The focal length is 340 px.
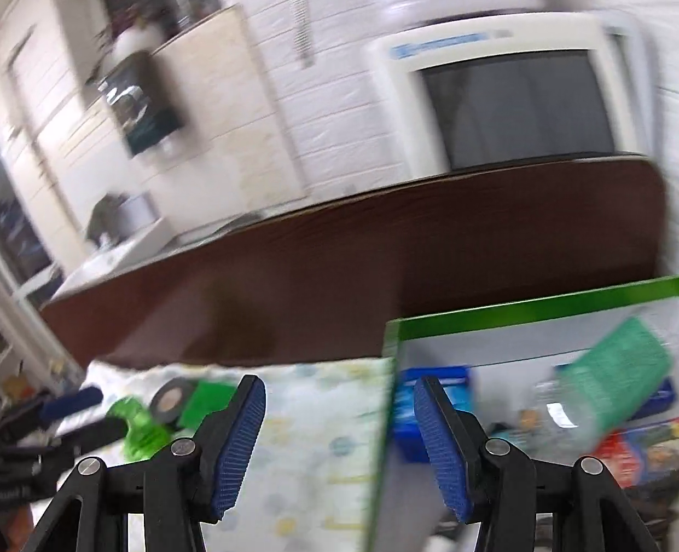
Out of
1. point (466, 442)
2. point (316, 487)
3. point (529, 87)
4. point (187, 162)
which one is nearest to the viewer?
point (466, 442)

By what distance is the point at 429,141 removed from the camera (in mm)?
233

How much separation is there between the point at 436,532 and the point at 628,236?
256 mm

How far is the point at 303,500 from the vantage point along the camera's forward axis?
8.74 inches

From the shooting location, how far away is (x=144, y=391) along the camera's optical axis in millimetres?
381

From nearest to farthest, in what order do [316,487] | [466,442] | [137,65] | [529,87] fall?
[466,442] < [529,87] < [316,487] < [137,65]

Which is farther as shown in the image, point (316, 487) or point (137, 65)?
point (137, 65)

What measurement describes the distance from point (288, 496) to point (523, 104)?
0.359m

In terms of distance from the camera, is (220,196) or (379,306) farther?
(220,196)

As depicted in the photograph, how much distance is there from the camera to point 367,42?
1.906 feet

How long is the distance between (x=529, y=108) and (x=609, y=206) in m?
0.094

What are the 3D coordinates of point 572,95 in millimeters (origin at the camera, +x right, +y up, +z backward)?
(181, 145, -189)

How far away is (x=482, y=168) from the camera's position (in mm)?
197

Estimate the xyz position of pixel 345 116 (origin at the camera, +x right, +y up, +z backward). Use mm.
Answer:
(13, 351, -686)

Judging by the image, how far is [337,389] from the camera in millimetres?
307

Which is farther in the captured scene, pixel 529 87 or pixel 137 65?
pixel 137 65

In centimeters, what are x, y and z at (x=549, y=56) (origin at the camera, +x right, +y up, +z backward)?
(16.1, 17.3, -18.2)

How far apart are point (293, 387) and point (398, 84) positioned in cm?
29.1

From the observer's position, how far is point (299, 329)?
29.8 centimetres

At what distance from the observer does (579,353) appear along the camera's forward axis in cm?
23.5

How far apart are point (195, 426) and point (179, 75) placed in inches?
30.29

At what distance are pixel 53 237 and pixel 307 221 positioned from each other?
138.7 centimetres

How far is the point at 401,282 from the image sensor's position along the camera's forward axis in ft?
0.823
